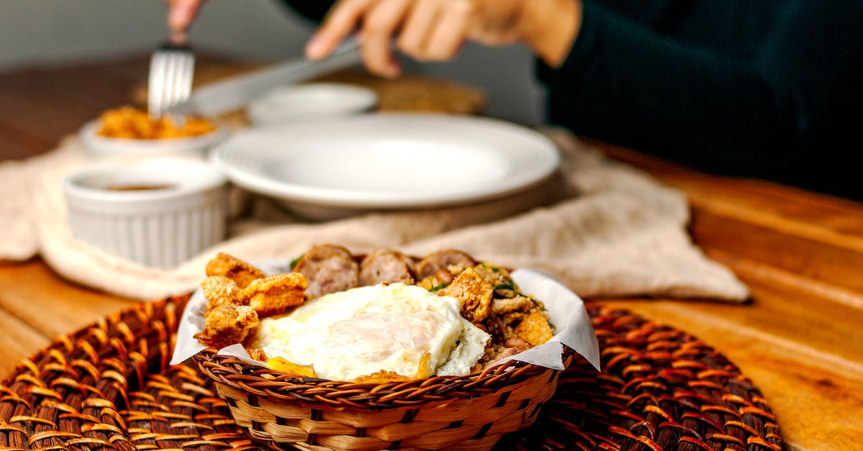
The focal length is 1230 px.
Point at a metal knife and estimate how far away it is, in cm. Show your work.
Location: (265, 81)
Edges: (168, 111), (358, 50)
Apparent size = √((358 − 168)² + (111 − 50)²) = 200 px
Physical size ≈ 14.5 cm
Distance = focal length × physical size ÷ apparent size = 1230 × 14.5 ÷ 200 = 89.2 cm
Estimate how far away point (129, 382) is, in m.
0.584
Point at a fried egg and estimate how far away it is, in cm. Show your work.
Location: (376, 334)
Edges: (257, 334), (488, 335)
Apparent size = √((488 − 257)² + (335 − 334)²) = 231 px
Physical size ≈ 9.7 cm
Distance = focal length × physical size ÷ apparent size = 1230 × 9.7 ÷ 231 = 51.6 cm
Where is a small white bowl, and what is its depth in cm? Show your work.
Location: (149, 208)
Edges: (66, 205), (225, 213)
Apparent size = √((225 − 66)² + (213 − 205)²) = 159 px
Physical size ≈ 9.4 cm
Distance = focal length × physical size ÷ apparent size = 1230 × 9.4 ÷ 159 = 72.7 cm
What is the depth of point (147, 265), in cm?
72.8
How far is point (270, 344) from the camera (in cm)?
52.5
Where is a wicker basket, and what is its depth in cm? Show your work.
Location: (383, 406)
Edges: (220, 395), (541, 406)
Apparent size = √((541 − 220)² + (406 − 395)²) = 321 px
Physical size ≈ 13.1 cm
Distance = focal length × physical size ÷ apparent size = 1230 × 13.1 ÷ 321 = 50.2 cm
